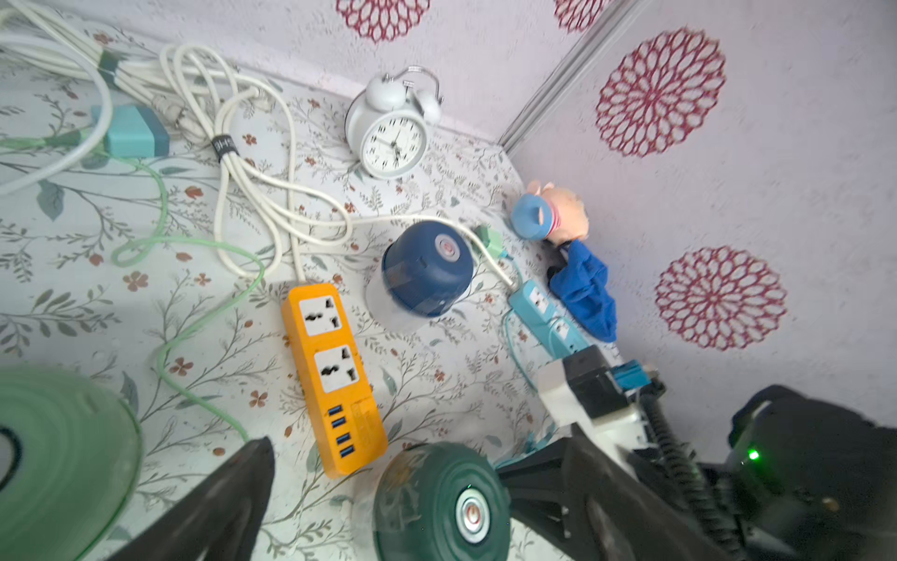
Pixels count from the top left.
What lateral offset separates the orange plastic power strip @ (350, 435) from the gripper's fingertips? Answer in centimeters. 6.2 cm left
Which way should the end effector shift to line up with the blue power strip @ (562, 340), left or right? right
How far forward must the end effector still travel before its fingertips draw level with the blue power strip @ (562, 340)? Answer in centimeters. 31.9 cm
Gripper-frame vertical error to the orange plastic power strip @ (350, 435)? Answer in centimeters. 13.4 cm down
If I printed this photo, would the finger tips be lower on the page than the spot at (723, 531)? no
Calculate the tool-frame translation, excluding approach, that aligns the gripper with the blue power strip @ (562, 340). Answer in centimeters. 20.5 cm right; 20.4 cm down
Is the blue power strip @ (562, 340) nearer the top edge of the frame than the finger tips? yes
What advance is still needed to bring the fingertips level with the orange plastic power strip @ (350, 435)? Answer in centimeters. 11.1 cm
